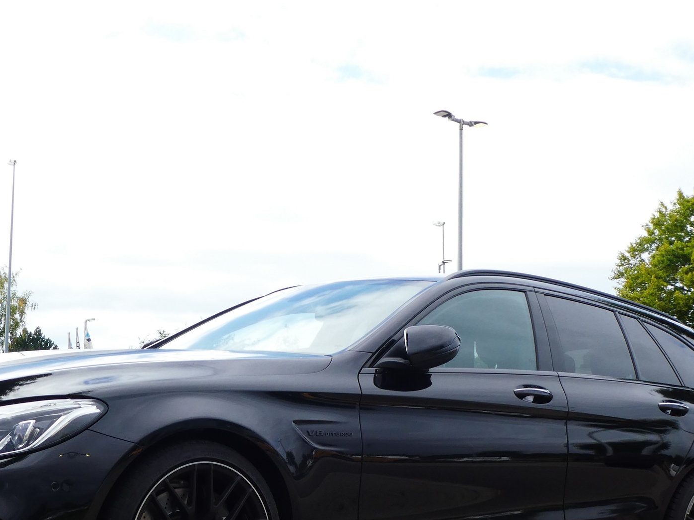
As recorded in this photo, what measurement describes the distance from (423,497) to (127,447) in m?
1.47

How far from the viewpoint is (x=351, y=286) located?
5.59 metres

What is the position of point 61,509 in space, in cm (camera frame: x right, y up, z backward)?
(-98, -86, -369)

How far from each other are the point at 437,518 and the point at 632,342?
2.06m

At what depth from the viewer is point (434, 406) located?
15.9 feet

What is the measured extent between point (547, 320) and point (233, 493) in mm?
2323

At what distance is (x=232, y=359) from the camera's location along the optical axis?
441 cm

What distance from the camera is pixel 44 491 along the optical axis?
3666 millimetres

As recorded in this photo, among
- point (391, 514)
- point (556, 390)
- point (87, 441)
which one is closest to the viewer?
point (87, 441)

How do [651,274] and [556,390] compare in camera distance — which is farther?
[651,274]

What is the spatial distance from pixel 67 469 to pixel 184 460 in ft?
1.46

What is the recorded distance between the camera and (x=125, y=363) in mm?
4149

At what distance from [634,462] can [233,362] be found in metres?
2.46

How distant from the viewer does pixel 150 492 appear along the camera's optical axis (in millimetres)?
3862

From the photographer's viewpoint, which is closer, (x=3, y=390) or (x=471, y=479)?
(x=3, y=390)

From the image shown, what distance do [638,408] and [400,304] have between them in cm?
162

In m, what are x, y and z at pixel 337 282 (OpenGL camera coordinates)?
(-0.05, -0.12, -5.75)

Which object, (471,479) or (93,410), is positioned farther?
(471,479)

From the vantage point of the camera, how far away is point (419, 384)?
484 cm

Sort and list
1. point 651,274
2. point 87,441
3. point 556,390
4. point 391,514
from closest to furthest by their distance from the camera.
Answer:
point 87,441 < point 391,514 < point 556,390 < point 651,274

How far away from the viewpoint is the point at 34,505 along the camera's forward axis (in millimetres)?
3650

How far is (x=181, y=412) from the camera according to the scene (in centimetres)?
400

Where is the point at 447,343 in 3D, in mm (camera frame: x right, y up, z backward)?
(428, -357, -4655)
